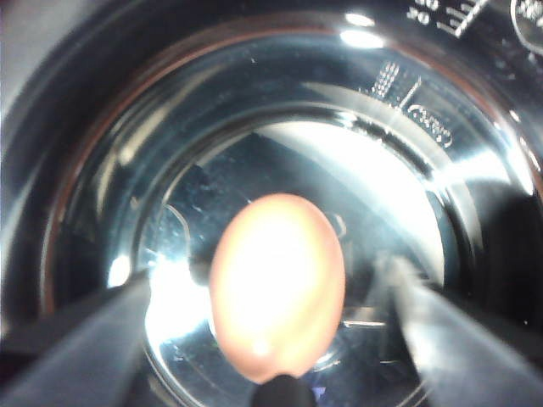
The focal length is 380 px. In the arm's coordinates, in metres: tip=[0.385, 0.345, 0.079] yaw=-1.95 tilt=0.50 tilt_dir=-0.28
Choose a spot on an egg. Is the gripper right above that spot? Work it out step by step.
Egg: at (277, 284)
Where the gripper would land: (277, 276)
Offset right in the picture ≈ 0.001 m
Offset up in the picture ≈ -0.001 m
Picture right, in the arm's axes = (cos(yaw), sin(yaw)) = (cos(-1.95), sin(-1.95)) = (-0.370, -0.929)
Picture up, in the arm's axes = (-sin(yaw), cos(yaw)) = (0.929, -0.370)
Move = offset right × picture right + offset up × picture up = 0.001 × (-0.370, -0.929) + (-0.001) × (0.929, -0.370) = (-0.001, -0.001) m
Target = tip + move = (0.385, 0.345) + (-0.001, -0.001) = (0.384, 0.344) m
Distance to move = √((-0.001)² + (-0.001)²) = 0.001 m
Lined up (within 0.02 m)? 0.001 < 0.02, so yes
